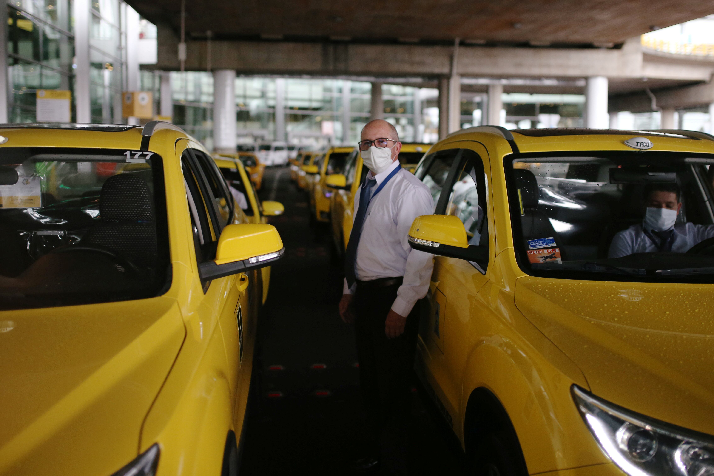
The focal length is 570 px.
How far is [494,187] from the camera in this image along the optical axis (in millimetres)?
2844

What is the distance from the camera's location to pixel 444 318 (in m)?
3.06

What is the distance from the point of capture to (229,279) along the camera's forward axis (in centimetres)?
286

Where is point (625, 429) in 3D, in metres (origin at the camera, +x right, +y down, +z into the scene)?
(0.77, 0.55, 1.63)

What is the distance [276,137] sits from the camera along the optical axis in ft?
194

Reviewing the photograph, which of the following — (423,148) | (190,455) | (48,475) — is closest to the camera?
(48,475)

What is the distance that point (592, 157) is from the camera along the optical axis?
3064 mm

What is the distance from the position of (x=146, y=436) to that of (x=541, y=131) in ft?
8.79

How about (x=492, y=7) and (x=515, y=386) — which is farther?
(x=492, y=7)

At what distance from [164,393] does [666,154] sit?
2739 millimetres

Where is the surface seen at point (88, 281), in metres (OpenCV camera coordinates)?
(-1.12, 0.18, 2.38)

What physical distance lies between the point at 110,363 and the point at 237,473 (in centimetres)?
82

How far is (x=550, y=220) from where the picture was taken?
3.11m

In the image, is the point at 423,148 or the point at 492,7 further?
the point at 492,7

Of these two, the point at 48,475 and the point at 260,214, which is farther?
the point at 260,214

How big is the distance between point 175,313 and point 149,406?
533 mm

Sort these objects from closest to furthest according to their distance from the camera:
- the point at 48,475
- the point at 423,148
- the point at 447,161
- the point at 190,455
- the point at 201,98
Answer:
the point at 48,475 < the point at 190,455 < the point at 447,161 < the point at 423,148 < the point at 201,98

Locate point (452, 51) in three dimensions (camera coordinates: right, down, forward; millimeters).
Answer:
(4843, -9467, 29000)

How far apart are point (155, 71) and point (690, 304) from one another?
3711cm

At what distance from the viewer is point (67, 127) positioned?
291 cm

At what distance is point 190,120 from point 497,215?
155 ft

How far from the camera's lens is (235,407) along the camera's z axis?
247 cm

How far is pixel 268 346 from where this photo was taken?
5430mm
